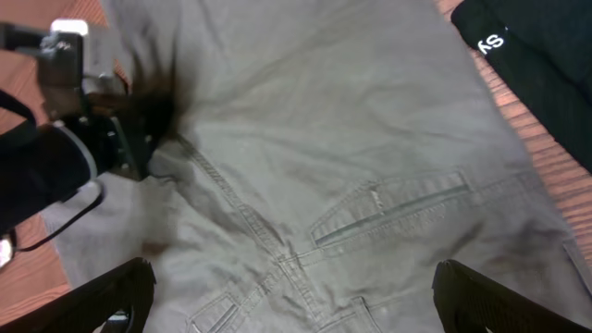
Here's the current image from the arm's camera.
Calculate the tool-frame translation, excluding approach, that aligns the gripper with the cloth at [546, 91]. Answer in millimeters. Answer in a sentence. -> The gripper should go 161 mm to the right and 35 mm up.
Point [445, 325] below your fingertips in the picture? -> Yes.
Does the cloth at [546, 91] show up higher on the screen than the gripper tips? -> Yes.
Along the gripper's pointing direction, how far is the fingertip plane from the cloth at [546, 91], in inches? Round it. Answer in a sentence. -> The remaining forward travel before the fingers are even with the cloth at [546, 91] is 5 in.
